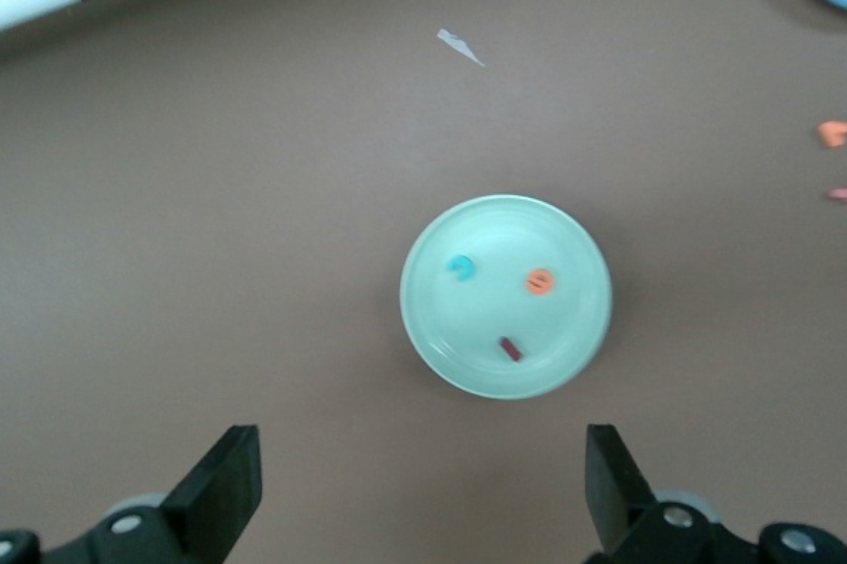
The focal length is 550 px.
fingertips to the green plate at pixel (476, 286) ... 38 centimeters
